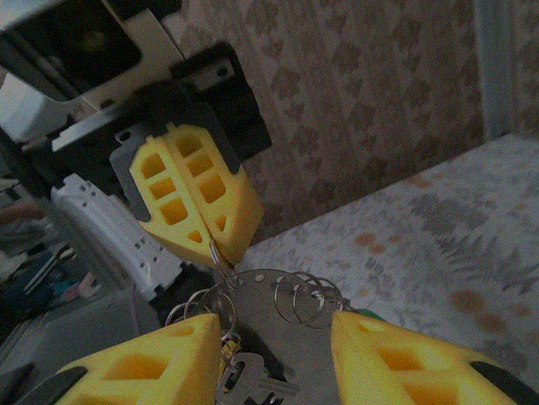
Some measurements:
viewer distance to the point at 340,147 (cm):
78.0
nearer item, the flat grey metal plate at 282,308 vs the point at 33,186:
flat grey metal plate at 282,308
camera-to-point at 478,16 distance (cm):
70.6
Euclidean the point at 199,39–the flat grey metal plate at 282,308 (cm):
63.8
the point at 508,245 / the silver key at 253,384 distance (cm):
49.4
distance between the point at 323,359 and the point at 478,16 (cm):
84.9
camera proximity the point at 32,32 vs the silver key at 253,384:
point at 32,32
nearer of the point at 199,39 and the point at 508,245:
point at 508,245
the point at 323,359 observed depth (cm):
14.3
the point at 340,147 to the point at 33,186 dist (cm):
60.3
